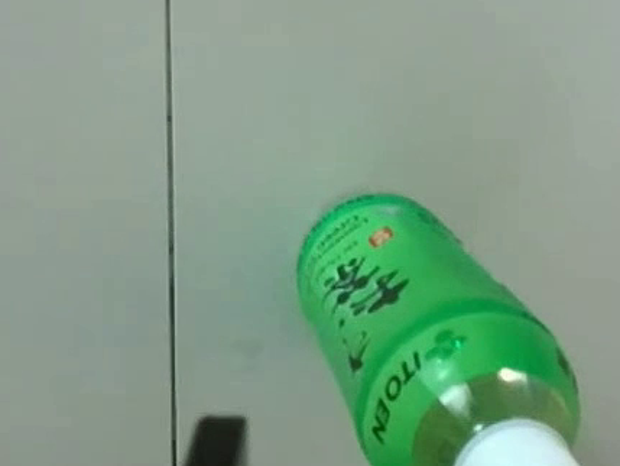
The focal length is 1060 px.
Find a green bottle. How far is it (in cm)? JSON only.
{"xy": [445, 359], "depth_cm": 30.0}
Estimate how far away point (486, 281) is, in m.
0.344
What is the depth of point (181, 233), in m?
0.436
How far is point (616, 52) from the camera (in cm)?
43.9
